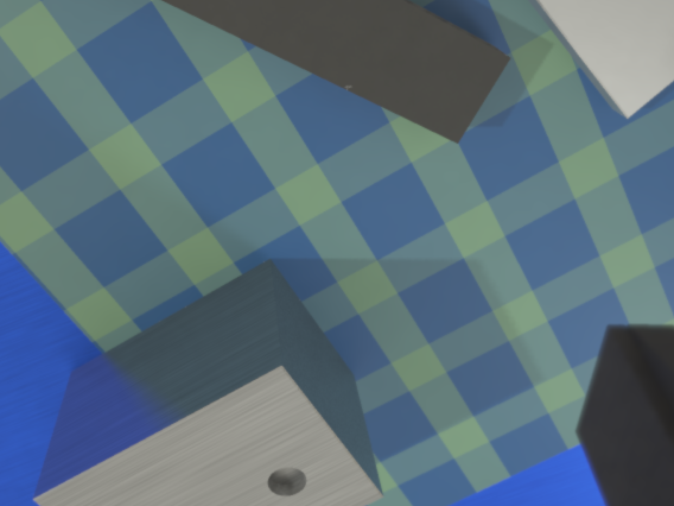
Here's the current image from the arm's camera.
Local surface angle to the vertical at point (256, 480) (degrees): 90 degrees
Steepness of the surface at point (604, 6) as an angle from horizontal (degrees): 0 degrees
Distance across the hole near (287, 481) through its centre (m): 0.012m
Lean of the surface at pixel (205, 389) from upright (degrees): 0 degrees
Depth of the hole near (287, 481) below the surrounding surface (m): 0.005m
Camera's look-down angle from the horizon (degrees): 61 degrees
